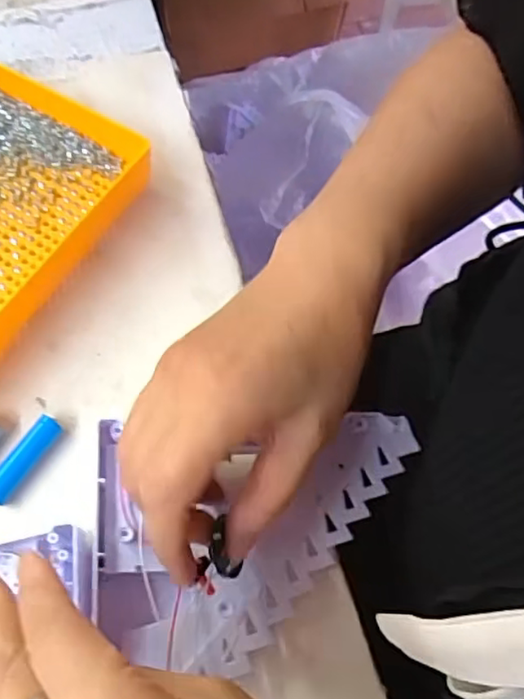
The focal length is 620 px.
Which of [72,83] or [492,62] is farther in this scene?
[72,83]

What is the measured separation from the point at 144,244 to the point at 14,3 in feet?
0.823

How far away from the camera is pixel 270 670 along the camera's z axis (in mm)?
289

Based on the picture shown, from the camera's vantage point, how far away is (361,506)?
0.316 m

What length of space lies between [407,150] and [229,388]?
156 millimetres

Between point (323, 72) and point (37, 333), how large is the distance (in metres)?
0.739

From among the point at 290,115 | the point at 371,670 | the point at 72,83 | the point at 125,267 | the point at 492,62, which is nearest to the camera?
the point at 371,670

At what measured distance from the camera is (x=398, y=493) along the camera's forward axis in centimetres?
32.1

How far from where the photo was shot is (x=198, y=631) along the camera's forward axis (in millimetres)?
278

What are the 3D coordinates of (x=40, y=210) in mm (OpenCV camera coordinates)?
(-138, -86, 364)

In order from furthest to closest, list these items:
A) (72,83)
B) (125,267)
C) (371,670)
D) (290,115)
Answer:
(290,115)
(72,83)
(125,267)
(371,670)

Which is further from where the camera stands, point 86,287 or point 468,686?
point 86,287

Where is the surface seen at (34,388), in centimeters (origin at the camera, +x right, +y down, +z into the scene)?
(-12.7, 2.1, 32.8)

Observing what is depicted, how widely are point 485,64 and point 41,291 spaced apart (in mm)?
258

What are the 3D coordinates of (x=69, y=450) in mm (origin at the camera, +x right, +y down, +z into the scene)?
(-104, 54, 320)

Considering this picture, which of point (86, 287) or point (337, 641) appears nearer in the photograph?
point (337, 641)

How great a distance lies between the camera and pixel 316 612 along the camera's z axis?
0.301m

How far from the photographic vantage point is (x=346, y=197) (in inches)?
11.80

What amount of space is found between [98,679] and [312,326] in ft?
0.457

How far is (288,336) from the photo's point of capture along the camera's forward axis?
0.786ft

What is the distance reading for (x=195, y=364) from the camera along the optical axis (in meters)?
0.235

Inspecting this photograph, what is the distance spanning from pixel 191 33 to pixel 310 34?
0.875 feet

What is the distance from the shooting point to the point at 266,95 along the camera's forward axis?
3.064 ft
